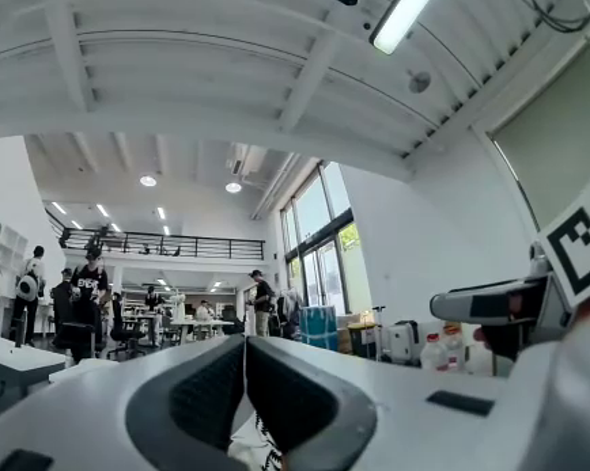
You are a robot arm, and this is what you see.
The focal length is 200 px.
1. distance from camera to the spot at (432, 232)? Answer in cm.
That's 266.0 cm.
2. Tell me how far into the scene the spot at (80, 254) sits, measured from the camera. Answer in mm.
It's 4601 mm away.
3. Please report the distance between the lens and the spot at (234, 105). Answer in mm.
About 1769 mm.
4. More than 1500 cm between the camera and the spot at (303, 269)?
No.
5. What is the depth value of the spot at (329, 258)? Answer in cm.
The depth is 526.2 cm.
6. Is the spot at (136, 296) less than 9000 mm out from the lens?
Yes.
